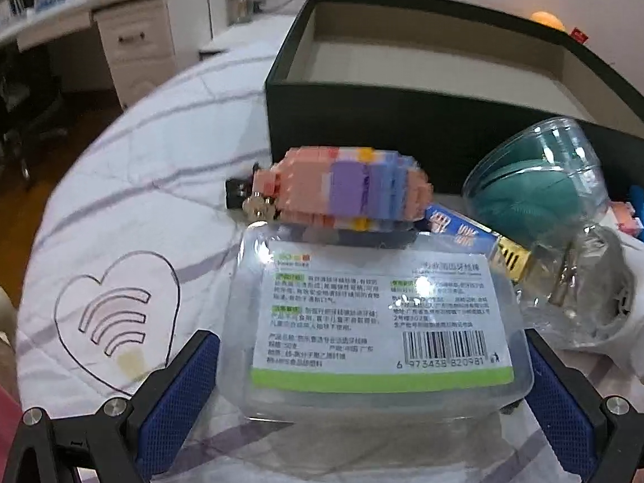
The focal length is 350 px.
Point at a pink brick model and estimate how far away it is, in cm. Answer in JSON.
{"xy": [366, 190], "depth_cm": 9.7}
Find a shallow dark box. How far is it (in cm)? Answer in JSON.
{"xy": [434, 80], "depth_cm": 25.7}
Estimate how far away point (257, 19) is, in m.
1.137
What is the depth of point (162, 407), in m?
0.066
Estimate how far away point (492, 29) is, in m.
0.303
